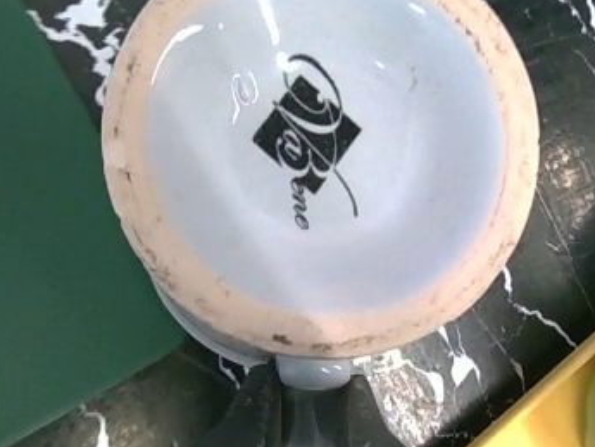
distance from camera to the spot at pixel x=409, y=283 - 10.1 cm.
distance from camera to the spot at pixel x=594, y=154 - 22.0 cm.
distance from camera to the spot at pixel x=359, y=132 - 10.6 cm.
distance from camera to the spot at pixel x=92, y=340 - 19.8 cm.
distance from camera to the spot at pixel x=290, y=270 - 10.2 cm.
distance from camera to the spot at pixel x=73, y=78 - 20.2 cm.
